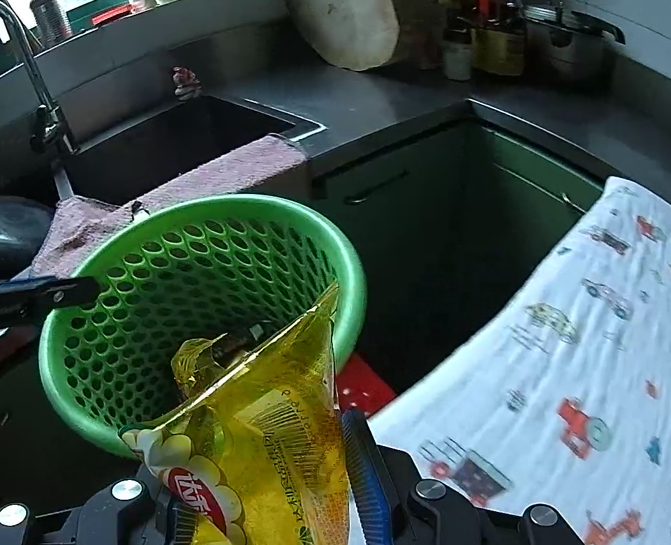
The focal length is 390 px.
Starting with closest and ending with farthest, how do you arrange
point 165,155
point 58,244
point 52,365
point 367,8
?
point 52,365
point 58,244
point 367,8
point 165,155

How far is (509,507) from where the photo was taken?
173 mm

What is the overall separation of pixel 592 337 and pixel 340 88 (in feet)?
2.01

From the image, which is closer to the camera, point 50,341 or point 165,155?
point 50,341

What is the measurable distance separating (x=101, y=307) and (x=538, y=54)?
0.96m

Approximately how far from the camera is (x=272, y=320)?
456 mm

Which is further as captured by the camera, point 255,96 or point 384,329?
point 384,329

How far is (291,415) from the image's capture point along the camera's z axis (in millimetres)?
90

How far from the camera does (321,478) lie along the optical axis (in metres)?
0.09

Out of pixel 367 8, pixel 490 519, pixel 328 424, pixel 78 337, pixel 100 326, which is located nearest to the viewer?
pixel 490 519

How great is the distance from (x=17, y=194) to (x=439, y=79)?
2.915 feet

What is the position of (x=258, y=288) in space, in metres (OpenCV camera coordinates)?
(-0.086, 0.018, 0.433)

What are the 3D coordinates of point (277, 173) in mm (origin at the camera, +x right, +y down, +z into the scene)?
(-66, -120, 458)

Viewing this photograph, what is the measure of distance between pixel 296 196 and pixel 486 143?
39.8 cm

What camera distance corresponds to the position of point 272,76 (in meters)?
0.79

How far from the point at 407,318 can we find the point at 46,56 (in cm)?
95.1

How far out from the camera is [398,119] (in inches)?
22.29

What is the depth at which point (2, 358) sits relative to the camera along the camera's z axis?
31.0cm

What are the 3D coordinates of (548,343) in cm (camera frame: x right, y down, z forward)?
(15.5, 4.5, 25.0)

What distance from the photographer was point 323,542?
0.286 ft

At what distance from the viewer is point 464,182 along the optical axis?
741 millimetres

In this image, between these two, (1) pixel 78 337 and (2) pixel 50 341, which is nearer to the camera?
(2) pixel 50 341

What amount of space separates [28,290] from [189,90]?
70.9cm
